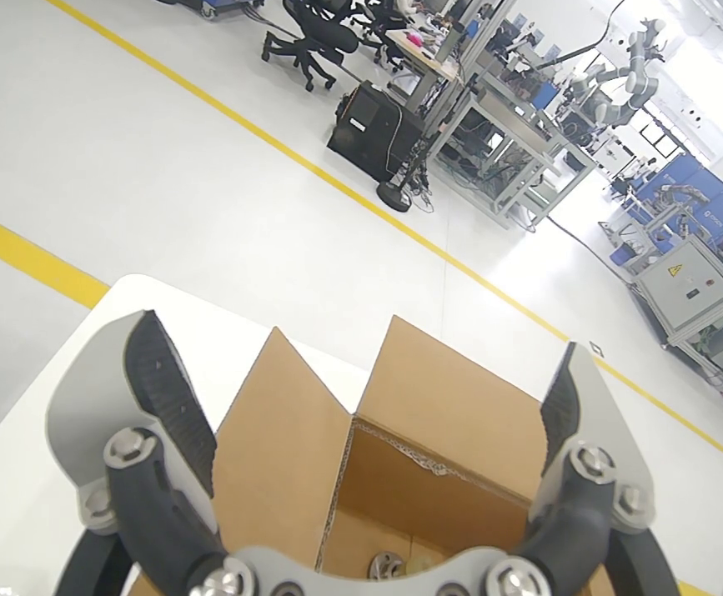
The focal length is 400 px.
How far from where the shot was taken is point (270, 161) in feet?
7.09

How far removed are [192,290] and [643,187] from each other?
634.8 cm

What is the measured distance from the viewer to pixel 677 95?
18.566ft

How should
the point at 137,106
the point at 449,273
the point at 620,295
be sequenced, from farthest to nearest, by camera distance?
the point at 620,295, the point at 449,273, the point at 137,106

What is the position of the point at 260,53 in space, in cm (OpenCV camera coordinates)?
(-74.8, -181.1, 305.9)

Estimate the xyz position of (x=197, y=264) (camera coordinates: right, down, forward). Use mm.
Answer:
(-581, -117, 1444)

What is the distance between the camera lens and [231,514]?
232 millimetres

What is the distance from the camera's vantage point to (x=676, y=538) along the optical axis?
1.91 metres

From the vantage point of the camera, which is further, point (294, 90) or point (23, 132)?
point (294, 90)

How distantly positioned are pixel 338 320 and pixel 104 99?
1385 millimetres

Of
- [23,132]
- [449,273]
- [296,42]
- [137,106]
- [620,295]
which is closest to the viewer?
[23,132]

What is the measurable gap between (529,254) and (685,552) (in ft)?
7.82

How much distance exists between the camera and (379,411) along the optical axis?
0.37m

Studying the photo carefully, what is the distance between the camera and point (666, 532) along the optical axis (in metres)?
1.90

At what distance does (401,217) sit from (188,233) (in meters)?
1.42

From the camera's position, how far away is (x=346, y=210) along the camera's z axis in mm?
2246

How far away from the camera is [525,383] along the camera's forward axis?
207.5 centimetres

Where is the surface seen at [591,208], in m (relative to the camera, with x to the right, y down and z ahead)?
(3.456, -1.345, 5.871)

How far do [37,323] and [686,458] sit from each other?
12.002ft

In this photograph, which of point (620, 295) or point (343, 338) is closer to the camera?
point (343, 338)

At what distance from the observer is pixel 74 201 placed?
133.0cm

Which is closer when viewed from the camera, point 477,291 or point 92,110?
point 92,110

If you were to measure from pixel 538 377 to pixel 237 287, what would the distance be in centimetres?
168.6
